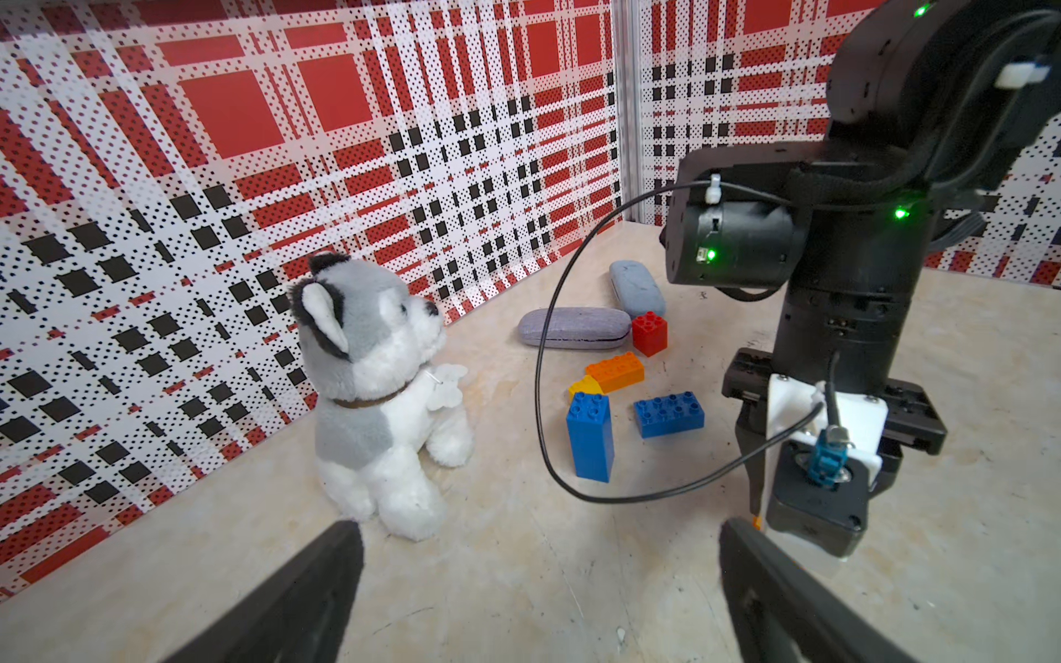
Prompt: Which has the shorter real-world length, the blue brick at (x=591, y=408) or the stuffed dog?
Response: The blue brick.

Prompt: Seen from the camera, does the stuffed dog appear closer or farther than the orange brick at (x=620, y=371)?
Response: Closer.

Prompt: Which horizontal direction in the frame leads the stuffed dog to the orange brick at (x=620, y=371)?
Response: Right.

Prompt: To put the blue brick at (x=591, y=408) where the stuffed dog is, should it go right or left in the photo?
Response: Left.

